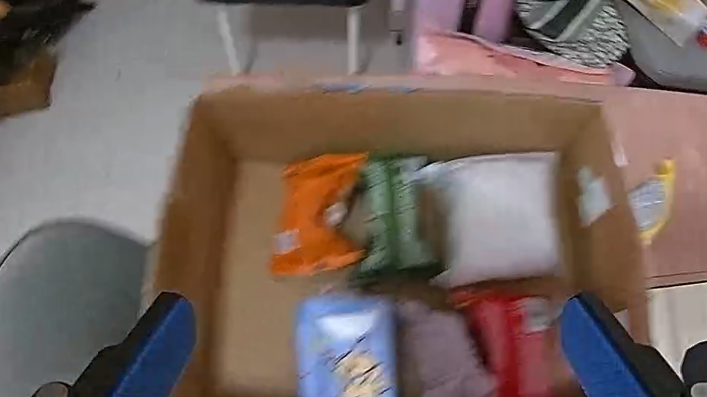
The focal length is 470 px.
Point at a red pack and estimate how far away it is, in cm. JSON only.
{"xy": [517, 351], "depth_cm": 30.3}
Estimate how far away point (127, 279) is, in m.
0.37
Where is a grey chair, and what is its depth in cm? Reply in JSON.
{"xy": [61, 313], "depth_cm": 28.5}
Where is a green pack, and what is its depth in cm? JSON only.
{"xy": [395, 222], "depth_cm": 34.6}
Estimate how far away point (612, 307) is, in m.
0.30
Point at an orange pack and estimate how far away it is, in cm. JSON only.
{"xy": [315, 215], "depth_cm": 34.9}
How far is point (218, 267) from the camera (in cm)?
36.4
